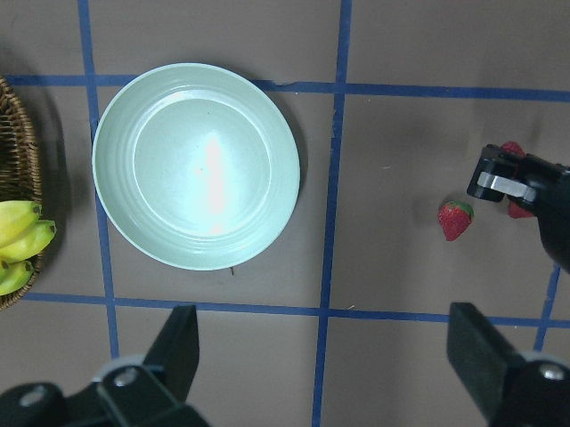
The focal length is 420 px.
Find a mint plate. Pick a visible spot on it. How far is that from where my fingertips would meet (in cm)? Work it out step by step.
Where the fingertips would meet: pixel (322, 313), depth ≈ 15.9 cm
Mint plate: pixel (116, 214), depth ≈ 41.2 cm
Forward = object depth − fingertip depth = 41.2 − 15.9 = 25.3 cm
Right of the fingertips ≈ -18.6 cm
Down from the fingertips ≈ -3.6 cm
Straight-line distance = √(forward² + right² + down²) = √(25.3² + (-18.6)² + (-3.6)²) = 31.6 cm
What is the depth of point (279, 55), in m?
0.39
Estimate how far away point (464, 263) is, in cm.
43.8
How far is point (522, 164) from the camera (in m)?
0.29
